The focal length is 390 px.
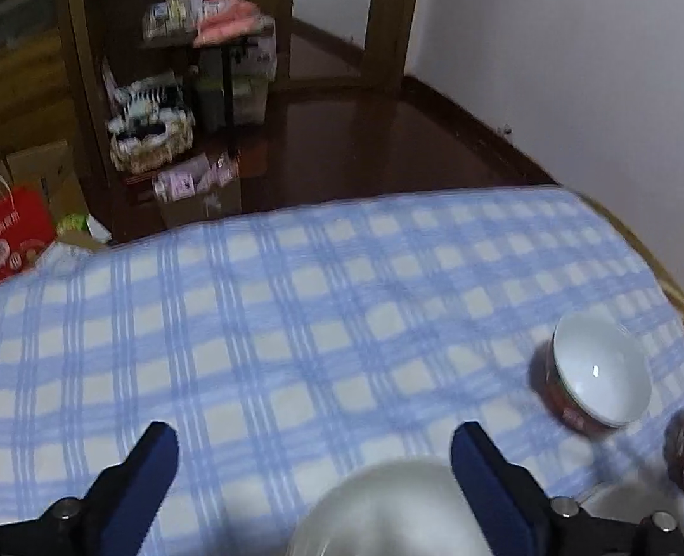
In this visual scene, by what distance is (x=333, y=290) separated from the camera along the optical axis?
345 millimetres

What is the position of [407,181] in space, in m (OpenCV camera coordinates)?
(0.236, -0.349, 1.370)

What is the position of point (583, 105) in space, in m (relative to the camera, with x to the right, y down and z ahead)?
(0.875, -0.646, 1.119)

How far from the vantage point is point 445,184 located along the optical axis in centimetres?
140.1

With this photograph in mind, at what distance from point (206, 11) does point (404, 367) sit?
1.054 metres

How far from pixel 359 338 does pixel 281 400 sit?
0.279 feet

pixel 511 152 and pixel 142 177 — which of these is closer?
pixel 142 177

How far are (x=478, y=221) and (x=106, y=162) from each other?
1112 millimetres

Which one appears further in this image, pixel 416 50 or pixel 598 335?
pixel 416 50

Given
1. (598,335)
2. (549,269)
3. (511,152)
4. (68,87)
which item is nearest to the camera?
(598,335)

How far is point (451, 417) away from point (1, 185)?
87.6cm

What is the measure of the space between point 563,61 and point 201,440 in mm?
1589

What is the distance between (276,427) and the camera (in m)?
0.254

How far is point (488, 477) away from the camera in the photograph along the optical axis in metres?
0.078

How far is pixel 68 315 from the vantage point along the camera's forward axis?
295 millimetres

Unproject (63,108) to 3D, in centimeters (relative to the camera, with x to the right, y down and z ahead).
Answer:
(-82.1, -54.8, 88.2)

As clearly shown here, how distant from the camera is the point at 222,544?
7.65 inches

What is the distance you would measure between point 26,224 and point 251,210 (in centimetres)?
63.3

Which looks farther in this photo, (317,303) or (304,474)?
(317,303)

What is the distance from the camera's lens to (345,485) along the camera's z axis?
18.4 centimetres

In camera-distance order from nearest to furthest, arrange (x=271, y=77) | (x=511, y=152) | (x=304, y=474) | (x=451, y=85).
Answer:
(x=304, y=474)
(x=271, y=77)
(x=511, y=152)
(x=451, y=85)

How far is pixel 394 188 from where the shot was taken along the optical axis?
4.352 feet

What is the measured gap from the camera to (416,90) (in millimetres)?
1950
